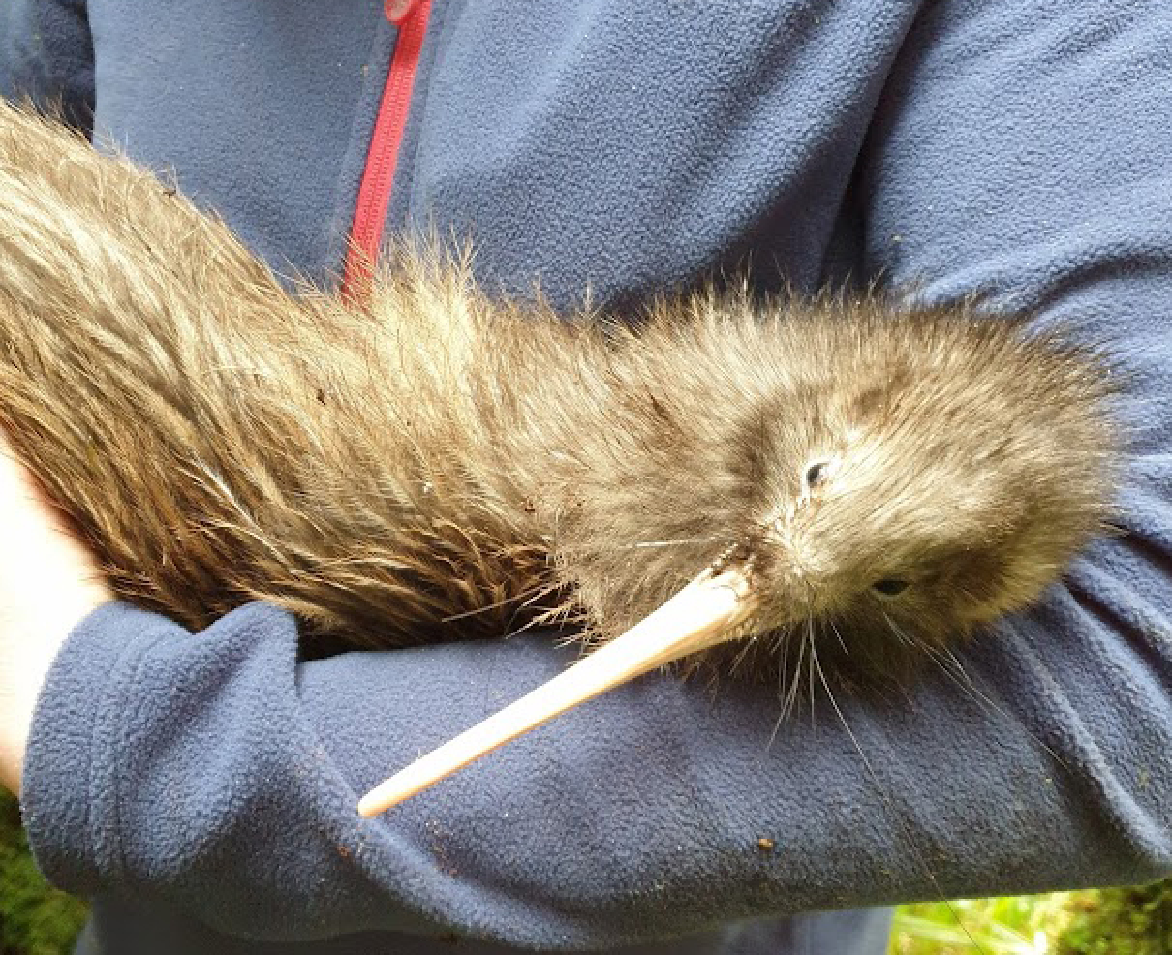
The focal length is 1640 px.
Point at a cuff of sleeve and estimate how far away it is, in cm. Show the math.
Position in the image: (84, 744)
Edges: (57, 884), (115, 601)
Apparent size = sqrt((115 - 57)^2 + (884 - 601)^2) = 289 px
Actual size ≈ 9.5 cm
Depth = focal length * actual size / apparent size = 1640 * 9.5 / 289 = 53.9 cm
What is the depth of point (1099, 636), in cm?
55.0
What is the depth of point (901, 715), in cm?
56.2
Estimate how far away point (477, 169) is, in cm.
67.0
